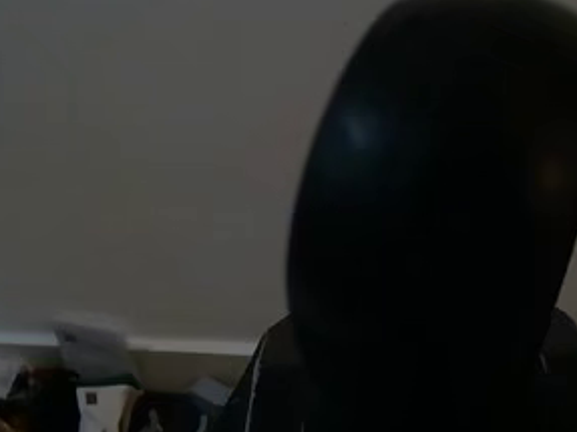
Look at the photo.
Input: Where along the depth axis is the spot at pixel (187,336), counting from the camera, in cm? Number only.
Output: 83.1
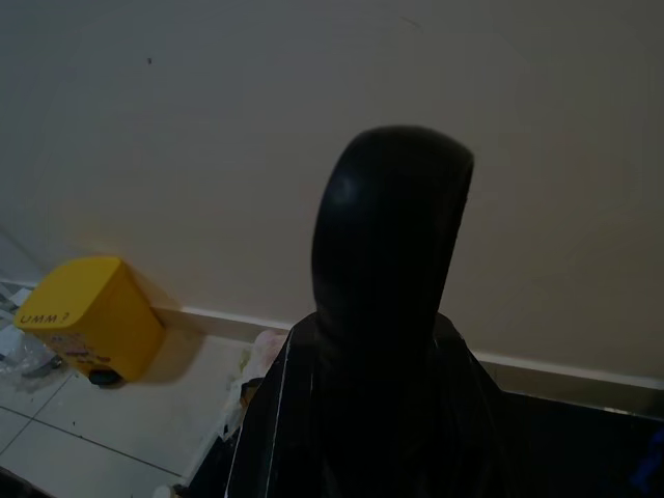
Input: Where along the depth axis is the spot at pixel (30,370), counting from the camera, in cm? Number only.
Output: 101.3
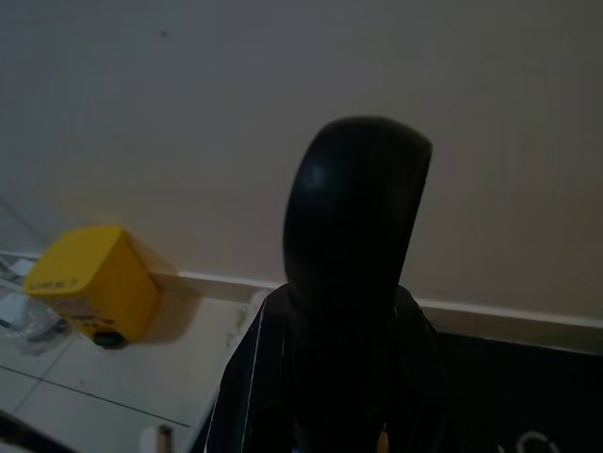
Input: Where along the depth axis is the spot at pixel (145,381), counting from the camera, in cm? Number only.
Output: 85.4
